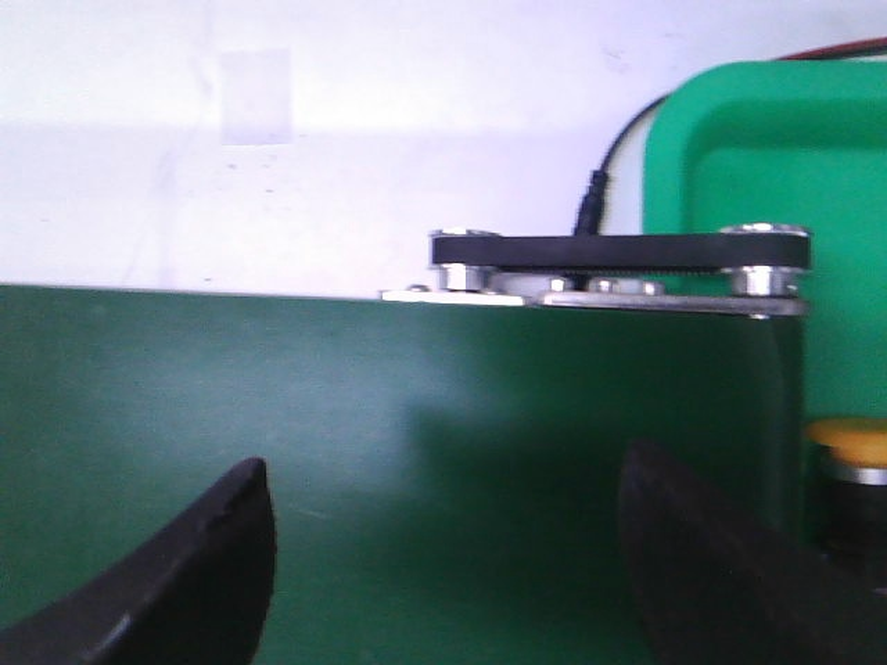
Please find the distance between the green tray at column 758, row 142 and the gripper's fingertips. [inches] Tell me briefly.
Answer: The green tray at column 758, row 142 sits 8.4in from the gripper's fingertips.
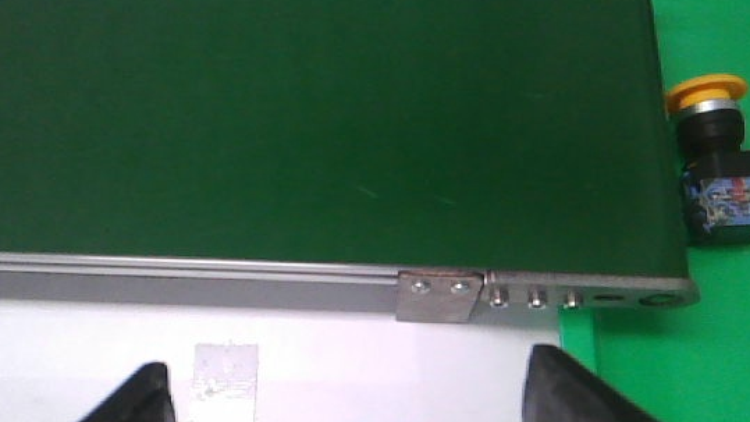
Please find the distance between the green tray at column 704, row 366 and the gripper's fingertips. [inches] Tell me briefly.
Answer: The green tray at column 704, row 366 sits 10.2in from the gripper's fingertips.
